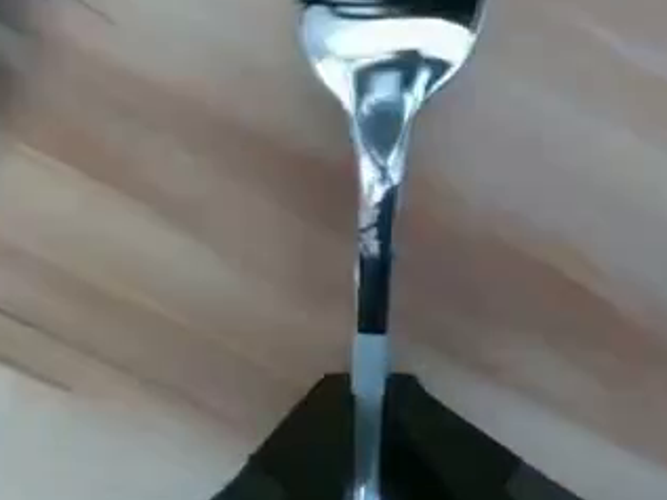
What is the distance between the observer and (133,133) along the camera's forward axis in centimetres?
11.0

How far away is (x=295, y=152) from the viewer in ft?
0.36

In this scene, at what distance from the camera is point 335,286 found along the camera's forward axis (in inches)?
4.50

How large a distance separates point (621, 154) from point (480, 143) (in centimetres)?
2.2

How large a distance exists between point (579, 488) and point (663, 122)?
63 millimetres

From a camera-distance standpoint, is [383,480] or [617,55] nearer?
[383,480]

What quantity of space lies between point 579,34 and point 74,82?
0.08m

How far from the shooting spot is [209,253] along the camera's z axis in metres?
0.11

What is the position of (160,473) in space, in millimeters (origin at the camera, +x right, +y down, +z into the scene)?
(-31, 40, 120)

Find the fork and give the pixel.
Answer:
(369, 158)

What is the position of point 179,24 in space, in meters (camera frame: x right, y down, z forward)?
(-0.024, -0.035, 0.108)

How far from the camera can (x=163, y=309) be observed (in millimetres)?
115

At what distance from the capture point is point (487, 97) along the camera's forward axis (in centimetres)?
11.0

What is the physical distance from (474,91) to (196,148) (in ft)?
0.15

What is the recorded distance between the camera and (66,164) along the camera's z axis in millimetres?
111

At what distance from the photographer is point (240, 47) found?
10.9cm

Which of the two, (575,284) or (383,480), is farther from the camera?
(575,284)
